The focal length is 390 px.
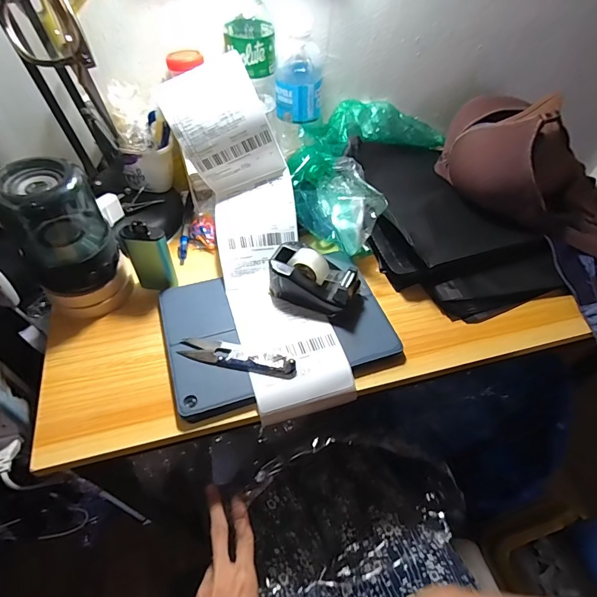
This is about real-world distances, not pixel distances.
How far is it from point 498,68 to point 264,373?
1.930ft

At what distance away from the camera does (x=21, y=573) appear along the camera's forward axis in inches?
30.71

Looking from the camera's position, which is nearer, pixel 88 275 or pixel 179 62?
pixel 88 275

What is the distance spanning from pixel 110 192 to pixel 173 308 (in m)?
0.177

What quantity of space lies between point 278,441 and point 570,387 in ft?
1.628

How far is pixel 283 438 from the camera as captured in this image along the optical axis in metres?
0.548

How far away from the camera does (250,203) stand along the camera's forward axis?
47.9 cm

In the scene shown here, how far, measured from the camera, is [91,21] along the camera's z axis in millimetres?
418

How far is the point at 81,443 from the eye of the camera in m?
0.353

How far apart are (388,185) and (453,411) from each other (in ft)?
1.446

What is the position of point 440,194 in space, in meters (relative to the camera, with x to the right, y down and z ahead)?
(0.223, -0.163, 0.604)

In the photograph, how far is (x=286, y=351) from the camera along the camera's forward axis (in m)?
0.404

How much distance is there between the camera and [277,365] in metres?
0.386

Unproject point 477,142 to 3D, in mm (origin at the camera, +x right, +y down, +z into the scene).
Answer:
(233, -203, 502)

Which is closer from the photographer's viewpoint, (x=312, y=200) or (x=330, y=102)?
(x=312, y=200)

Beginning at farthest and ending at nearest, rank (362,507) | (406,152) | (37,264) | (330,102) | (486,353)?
1. (406,152)
2. (330,102)
3. (362,507)
4. (486,353)
5. (37,264)

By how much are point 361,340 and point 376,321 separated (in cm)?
3.2

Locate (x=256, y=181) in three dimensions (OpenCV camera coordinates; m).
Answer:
(-0.053, -0.149, 0.492)

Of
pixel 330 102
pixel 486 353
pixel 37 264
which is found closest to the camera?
pixel 37 264

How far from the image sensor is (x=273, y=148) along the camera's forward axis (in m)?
0.463

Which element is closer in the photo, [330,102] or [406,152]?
[330,102]

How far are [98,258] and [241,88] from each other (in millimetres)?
238

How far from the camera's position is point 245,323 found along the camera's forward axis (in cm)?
42.4
